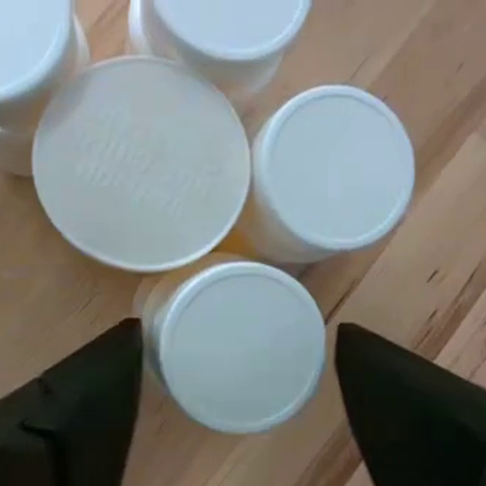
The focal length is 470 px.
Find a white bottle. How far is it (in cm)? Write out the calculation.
Location: (334, 171)
Edges: (252, 163), (411, 192)
Apparent size = √((411 - 252)² + (192 - 163)²) = 162 px
True size ≈ 3.5 cm
Depth = focal length · true size / apparent size = 470 · 3.5 / 162 = 10.2 cm
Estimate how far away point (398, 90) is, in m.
0.179
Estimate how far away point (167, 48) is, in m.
0.100
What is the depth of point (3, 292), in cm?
15.4
